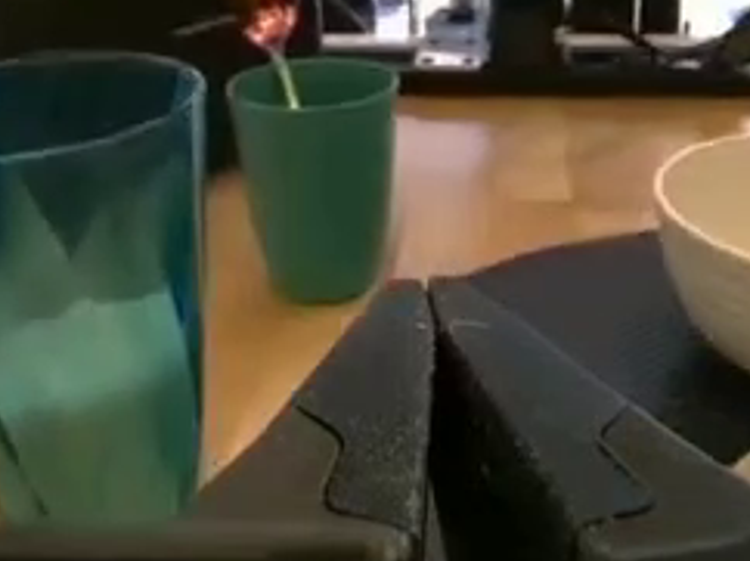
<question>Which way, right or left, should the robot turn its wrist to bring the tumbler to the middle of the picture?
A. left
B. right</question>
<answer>A</answer>
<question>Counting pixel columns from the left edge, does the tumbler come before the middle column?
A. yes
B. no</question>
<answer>A</answer>
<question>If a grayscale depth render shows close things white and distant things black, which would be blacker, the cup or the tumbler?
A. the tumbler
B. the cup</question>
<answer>B</answer>
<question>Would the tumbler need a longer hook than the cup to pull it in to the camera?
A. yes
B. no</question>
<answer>B</answer>
